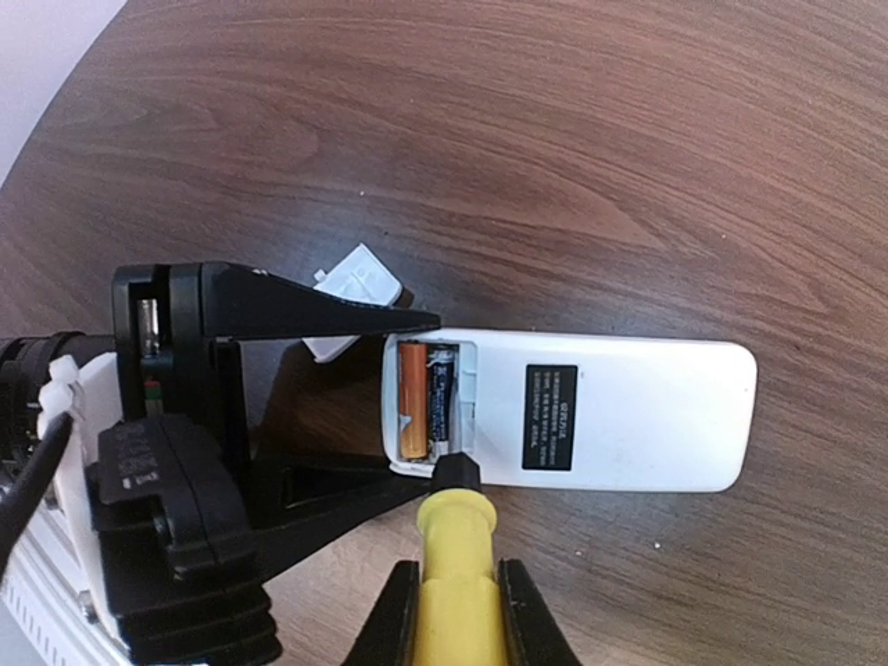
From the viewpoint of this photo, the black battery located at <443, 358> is 16.0 centimetres away.
